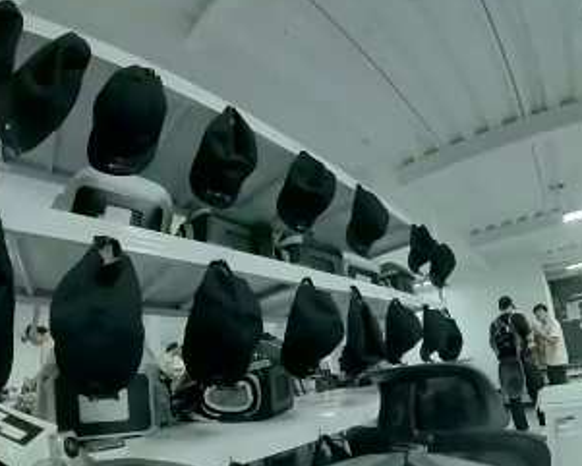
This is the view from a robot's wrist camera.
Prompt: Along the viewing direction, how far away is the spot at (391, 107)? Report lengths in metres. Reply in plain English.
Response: Looking through the camera, the spot at (391, 107) is about 2.02 meters away.

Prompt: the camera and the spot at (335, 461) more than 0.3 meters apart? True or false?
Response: true

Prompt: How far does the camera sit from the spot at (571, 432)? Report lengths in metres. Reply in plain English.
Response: The depth of the spot at (571, 432) is 1.51 meters.

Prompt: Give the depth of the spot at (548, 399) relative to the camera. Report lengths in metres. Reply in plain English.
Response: The z-distance from the camera to the spot at (548, 399) is 1.08 meters.

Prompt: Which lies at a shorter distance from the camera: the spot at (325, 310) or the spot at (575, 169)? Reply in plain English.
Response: Of the spot at (325, 310) and the spot at (575, 169), the camera is closer to the spot at (325, 310).

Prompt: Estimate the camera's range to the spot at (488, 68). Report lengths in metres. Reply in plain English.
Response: In camera coordinates, the spot at (488, 68) has a depth of 1.55 meters.

